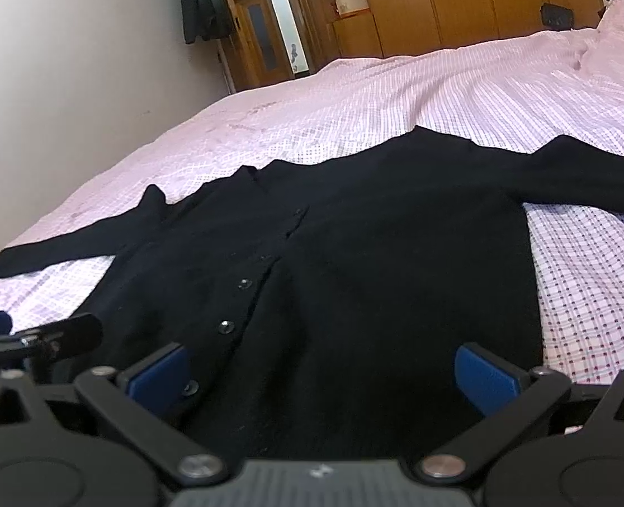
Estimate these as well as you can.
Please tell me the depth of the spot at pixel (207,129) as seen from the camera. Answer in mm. about 1198 mm
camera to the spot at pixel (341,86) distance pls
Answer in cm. about 114.1 cm
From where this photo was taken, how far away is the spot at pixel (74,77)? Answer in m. about 2.448 m
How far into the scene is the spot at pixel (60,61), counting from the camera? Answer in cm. about 230.4 cm
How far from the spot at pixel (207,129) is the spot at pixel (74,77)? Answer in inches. about 81.8 in
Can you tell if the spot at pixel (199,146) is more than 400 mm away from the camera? yes
